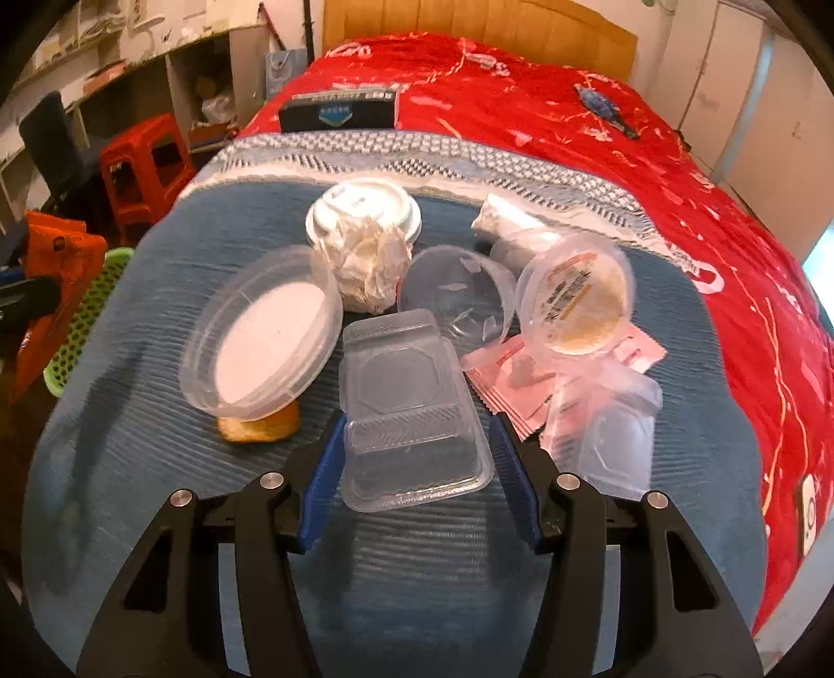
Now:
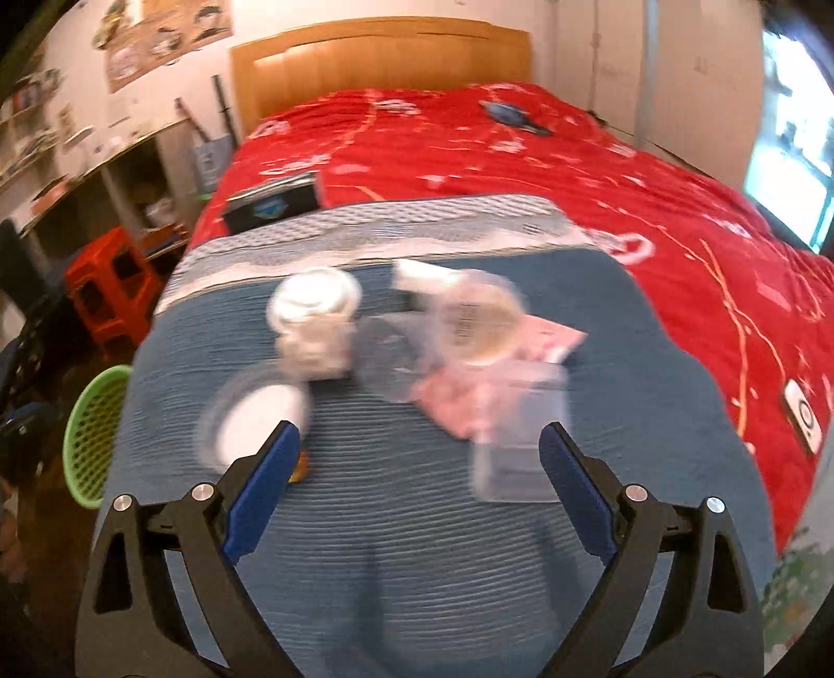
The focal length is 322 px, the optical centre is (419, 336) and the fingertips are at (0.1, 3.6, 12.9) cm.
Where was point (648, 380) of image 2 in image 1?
[708, 426]
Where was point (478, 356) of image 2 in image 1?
[565, 342]
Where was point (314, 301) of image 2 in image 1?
[366, 215]
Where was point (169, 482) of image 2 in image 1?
[135, 393]
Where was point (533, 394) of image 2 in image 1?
[620, 409]
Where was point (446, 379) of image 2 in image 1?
[519, 358]
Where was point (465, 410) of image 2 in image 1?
[534, 405]
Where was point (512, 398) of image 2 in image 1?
[596, 406]
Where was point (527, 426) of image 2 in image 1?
[607, 446]
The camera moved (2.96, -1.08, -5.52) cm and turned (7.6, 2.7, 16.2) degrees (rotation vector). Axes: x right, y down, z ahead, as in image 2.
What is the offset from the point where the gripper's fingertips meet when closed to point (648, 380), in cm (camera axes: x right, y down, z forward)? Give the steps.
Match in image 1: (708, 426)
Lens distortion: too large to triangulate
Depth ≈ 22.2 cm
Right of the camera ≈ 19.5 cm
Down from the camera ≈ 3.8 cm
Offset = (right, down, depth) - fingertips = (19.5, 3.8, 22.2) - (0.1, 3.6, 12.9) = (19.4, 0.2, 9.3) cm
Between the fingers? no
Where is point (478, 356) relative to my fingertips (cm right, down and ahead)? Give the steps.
Match in image 1: (565, 342)
Lens distortion: too large to triangulate
Depth ≈ 21.2 cm
Right of the camera = (x - centre x) × depth / focal length = (478 - 419) × 21.2 / 322 = 3.9 cm
Down from the camera = (y - centre y) × depth / focal length = (356 - 336) × 21.2 / 322 = 1.3 cm
Offset = (right, down, depth) - fingertips = (3.9, 1.3, 21.2) - (0.1, 3.6, 12.9) = (3.8, -2.3, 8.3) cm
Between the fingers? no
